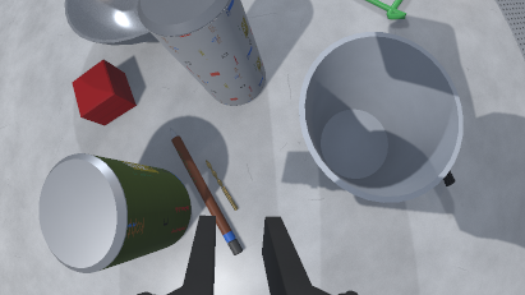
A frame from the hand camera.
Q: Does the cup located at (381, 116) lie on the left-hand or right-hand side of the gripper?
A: right
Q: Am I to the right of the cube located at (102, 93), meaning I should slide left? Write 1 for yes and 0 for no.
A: 1
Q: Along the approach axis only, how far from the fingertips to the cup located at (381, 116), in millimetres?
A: approx. 87 millimetres
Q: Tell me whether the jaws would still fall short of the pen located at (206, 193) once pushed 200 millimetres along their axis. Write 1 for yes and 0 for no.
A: 0
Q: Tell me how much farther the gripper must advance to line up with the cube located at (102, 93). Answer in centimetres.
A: approx. 12.6 centimetres
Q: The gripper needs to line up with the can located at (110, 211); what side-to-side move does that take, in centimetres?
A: 7.0 centimetres to the left
